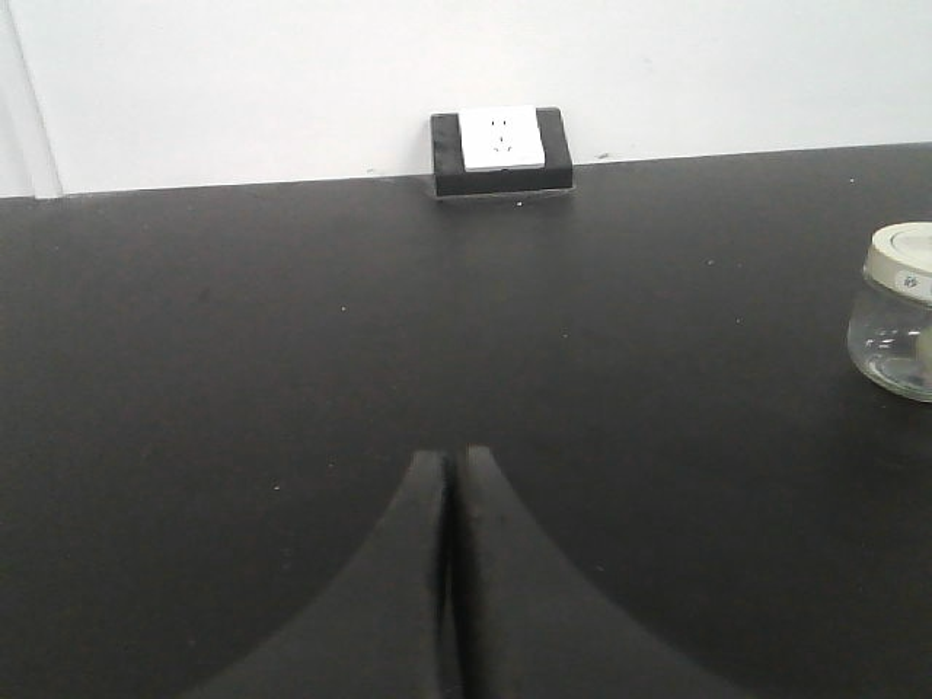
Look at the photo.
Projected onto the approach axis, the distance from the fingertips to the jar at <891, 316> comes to 25 cm.
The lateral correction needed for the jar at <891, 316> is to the right.
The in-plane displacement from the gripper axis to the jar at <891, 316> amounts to 24 cm right and 7 cm down.
